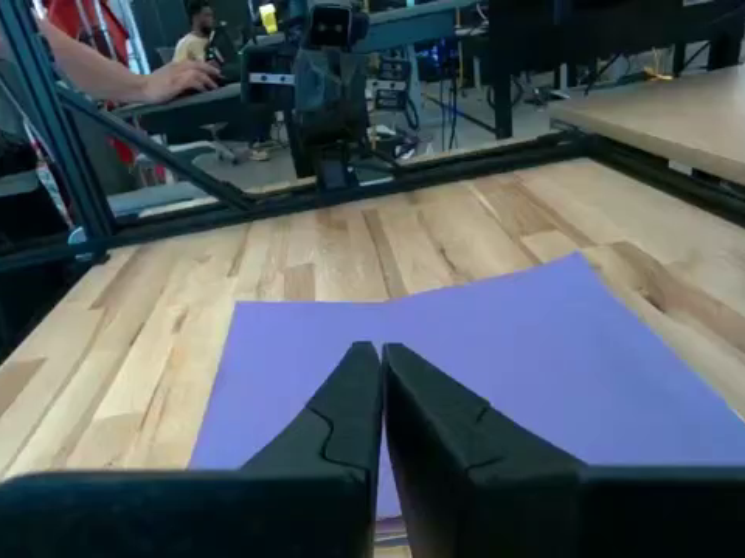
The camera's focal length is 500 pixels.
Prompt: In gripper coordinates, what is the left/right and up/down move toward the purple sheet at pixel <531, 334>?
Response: Right 13.0 cm, down 11.1 cm.

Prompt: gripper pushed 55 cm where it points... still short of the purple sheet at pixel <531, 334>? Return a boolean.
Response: False

